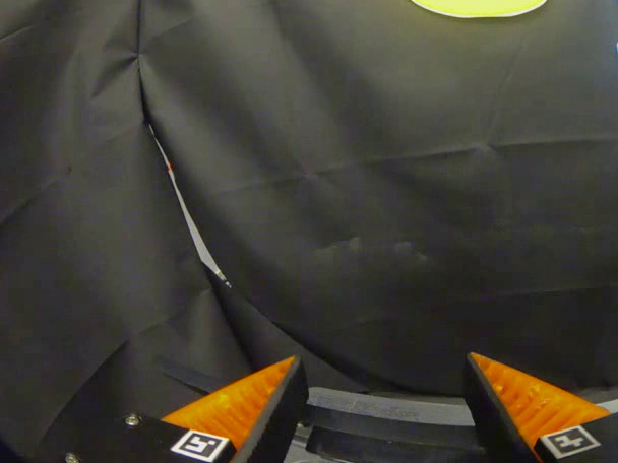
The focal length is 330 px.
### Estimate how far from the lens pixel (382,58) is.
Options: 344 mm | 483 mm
483 mm

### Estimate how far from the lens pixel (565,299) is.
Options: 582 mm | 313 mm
582 mm

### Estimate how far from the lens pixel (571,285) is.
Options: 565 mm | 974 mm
565 mm

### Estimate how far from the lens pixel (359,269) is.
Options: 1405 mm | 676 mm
676 mm

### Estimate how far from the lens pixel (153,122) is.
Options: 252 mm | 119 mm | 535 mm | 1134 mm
535 mm

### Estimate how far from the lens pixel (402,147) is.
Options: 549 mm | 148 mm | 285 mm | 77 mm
549 mm

